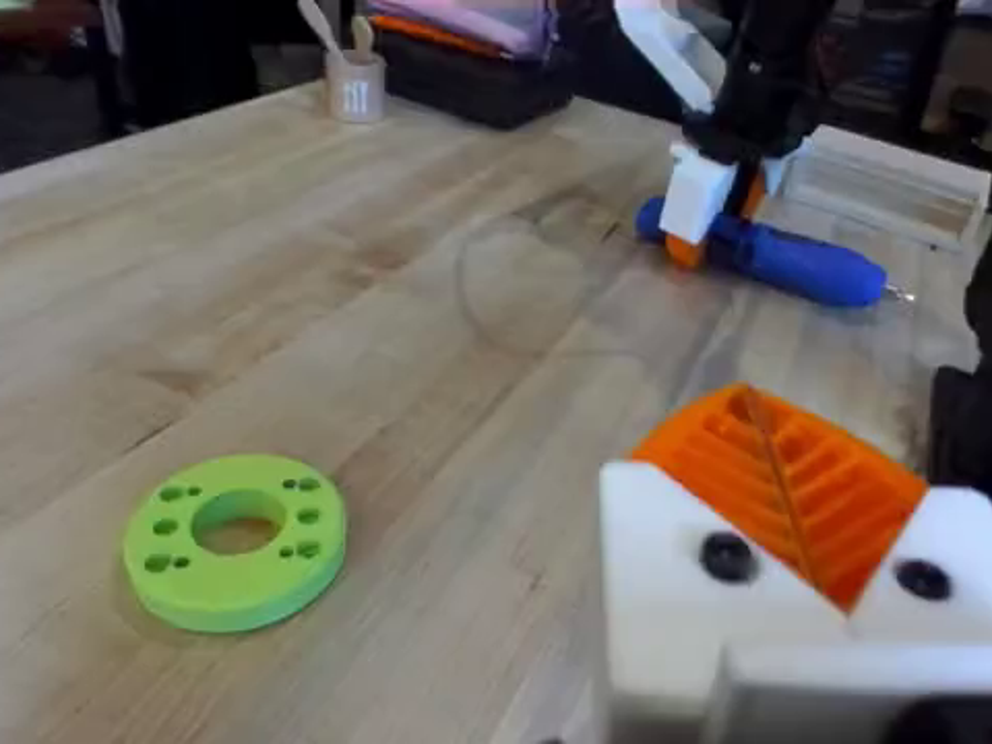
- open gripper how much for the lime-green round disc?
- 85 millimetres.
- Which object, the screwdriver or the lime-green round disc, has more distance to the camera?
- The screwdriver.
